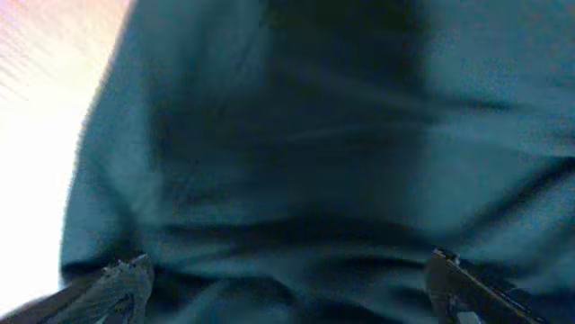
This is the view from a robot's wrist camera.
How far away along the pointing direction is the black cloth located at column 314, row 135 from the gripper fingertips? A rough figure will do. 0.09 m.
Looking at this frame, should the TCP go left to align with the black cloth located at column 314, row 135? Nope.
